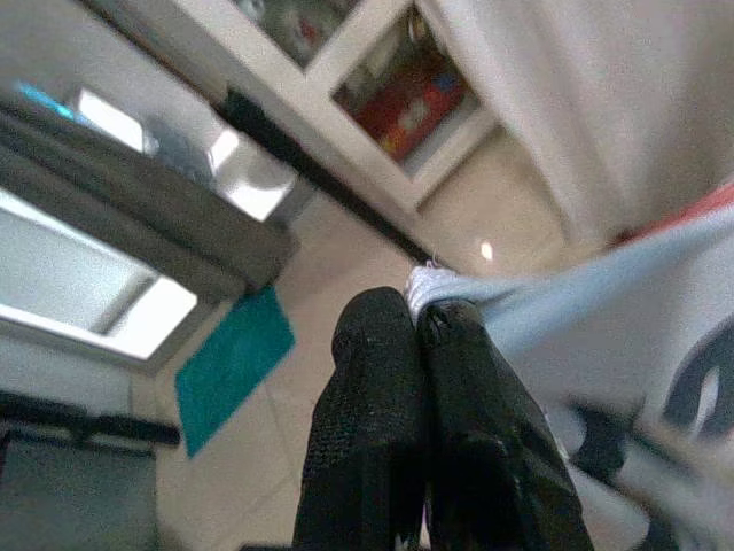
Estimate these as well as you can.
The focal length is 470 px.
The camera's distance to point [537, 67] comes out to 54 cm.
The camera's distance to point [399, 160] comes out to 115 cm.
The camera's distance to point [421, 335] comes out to 8 cm.
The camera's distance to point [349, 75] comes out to 91 cm.
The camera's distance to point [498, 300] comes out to 9 cm.
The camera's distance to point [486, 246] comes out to 103 cm.
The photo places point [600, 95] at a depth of 56 cm.
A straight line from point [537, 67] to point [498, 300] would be 54 cm long.
